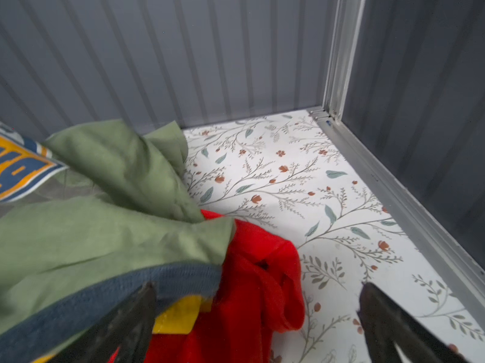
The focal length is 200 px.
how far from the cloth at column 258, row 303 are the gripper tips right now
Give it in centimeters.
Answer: 8.1
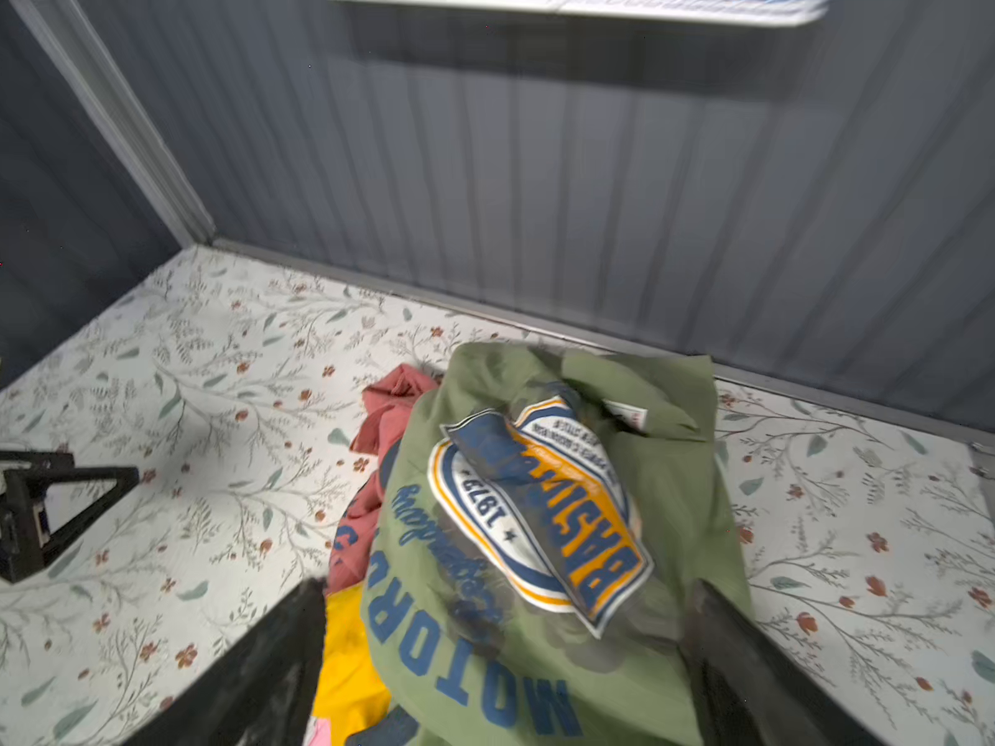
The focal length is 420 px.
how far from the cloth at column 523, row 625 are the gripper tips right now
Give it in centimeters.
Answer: 16.3
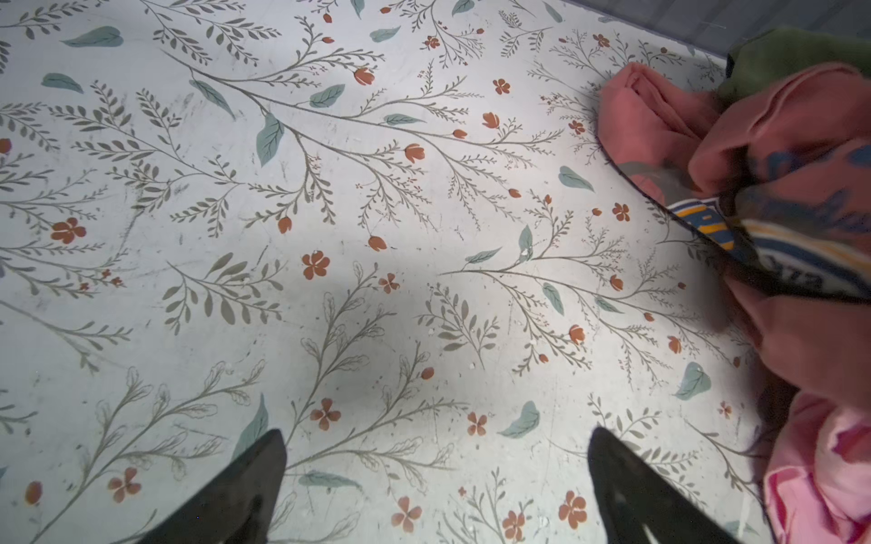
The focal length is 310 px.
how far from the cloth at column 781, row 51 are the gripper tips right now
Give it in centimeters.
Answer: 35.0
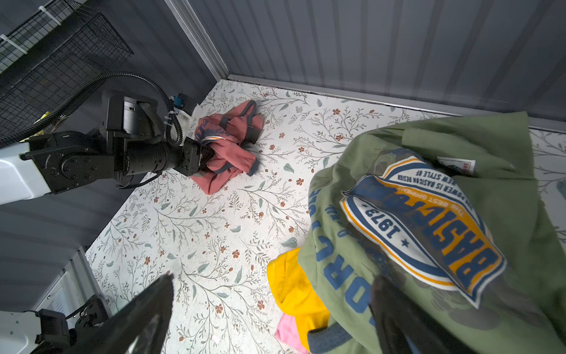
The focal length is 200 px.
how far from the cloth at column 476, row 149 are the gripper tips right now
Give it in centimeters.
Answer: 31.2
